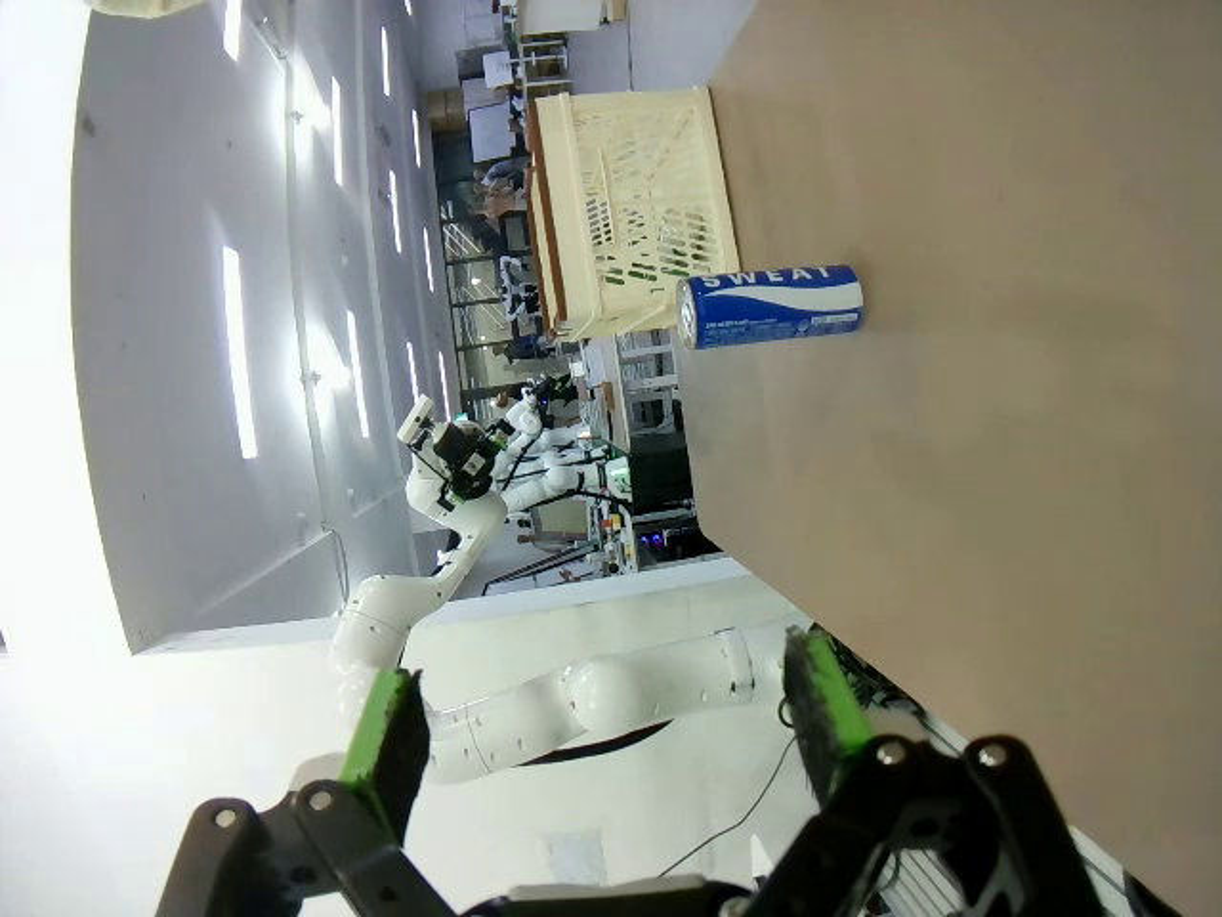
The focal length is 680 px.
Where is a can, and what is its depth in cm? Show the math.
Pixel: (749, 306)
Edge pixels: (766, 272), (773, 339)
Apparent size = sqrt((773 - 766)^2 + (339 - 272)^2) = 67 px
Physical size ≈ 4.8 cm
Distance = focal length * physical size / apparent size = 680 * 4.8 / 67 = 48.7 cm
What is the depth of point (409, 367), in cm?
562.7
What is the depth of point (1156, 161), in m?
0.188
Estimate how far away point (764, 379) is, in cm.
71.0
